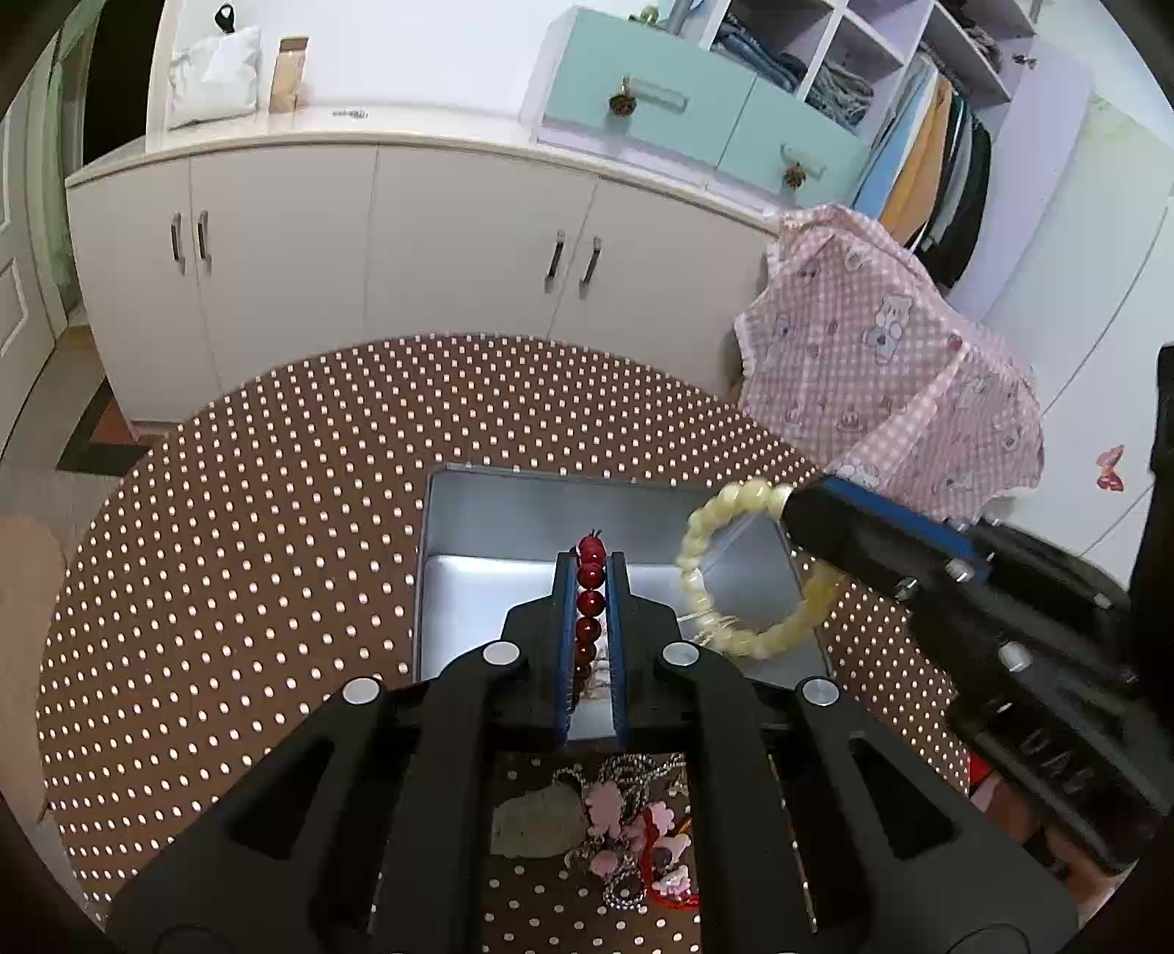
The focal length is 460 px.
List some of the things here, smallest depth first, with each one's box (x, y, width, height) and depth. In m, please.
- gray rectangular tray: [413, 465, 415, 273]; 0.184 m
- white cabinet: [192, 145, 185, 245]; 0.592 m
- white cabinet: [365, 146, 232, 192]; 0.696 m
- pink checkered cloth: [734, 205, 309, 315]; 0.707 m
- hanging clothes: [880, 78, 72, 166]; 0.749 m
- white cabinet: [550, 181, 218, 214]; 0.833 m

